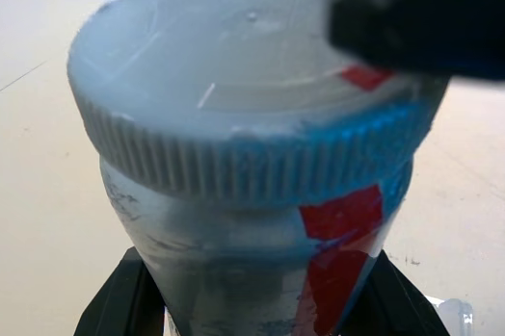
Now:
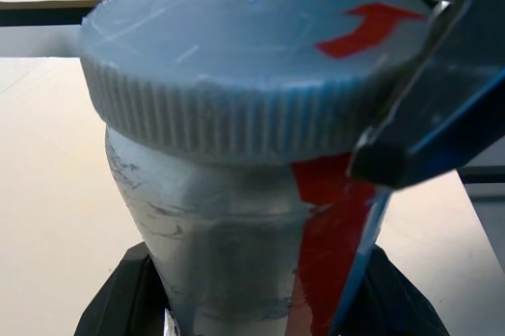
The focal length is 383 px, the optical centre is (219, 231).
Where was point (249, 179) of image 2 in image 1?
moved
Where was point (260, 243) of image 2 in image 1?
moved
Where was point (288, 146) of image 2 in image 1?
moved
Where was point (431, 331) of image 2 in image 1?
on the gripper
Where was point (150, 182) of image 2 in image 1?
moved
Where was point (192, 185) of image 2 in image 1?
moved
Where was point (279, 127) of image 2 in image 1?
moved
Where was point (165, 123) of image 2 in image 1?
moved
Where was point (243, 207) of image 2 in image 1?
moved
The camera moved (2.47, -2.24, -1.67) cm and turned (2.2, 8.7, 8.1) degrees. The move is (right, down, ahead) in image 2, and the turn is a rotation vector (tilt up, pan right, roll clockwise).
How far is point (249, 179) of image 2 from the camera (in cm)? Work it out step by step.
In image 1: it moved, so can't triangulate
Depth ≈ 5.9 cm
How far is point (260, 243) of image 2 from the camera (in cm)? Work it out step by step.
In image 1: it moved, so can't triangulate
Depth ≈ 6.6 cm
